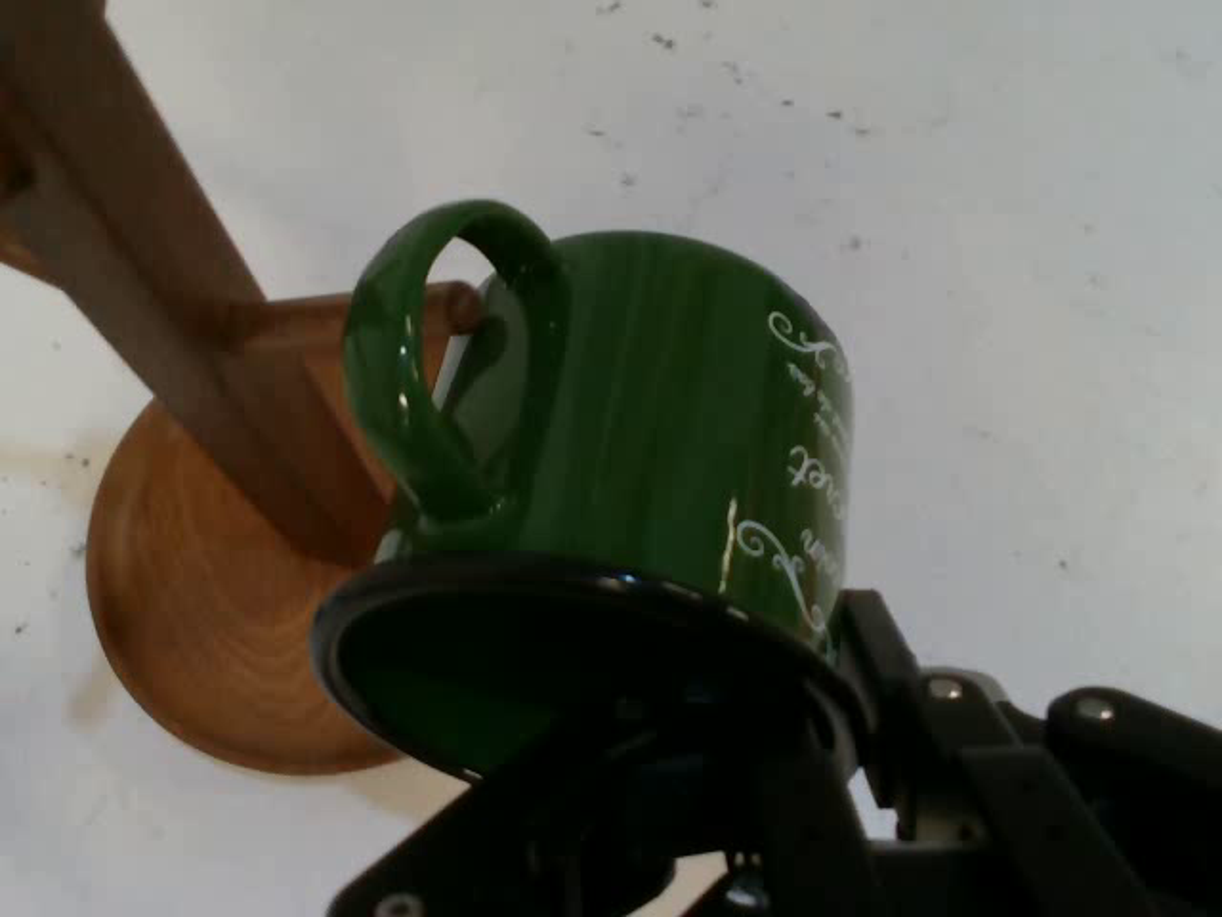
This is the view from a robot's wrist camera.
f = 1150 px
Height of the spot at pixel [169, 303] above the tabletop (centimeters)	17
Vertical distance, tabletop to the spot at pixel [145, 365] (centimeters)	14
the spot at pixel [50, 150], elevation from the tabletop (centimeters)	21
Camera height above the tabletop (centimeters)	34
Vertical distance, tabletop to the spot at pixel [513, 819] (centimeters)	22
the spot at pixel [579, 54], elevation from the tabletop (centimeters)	0
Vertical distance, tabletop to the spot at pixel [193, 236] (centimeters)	17
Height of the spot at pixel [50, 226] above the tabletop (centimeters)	19
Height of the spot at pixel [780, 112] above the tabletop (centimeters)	0
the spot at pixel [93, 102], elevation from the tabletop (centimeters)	21
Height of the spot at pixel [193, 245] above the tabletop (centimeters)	17
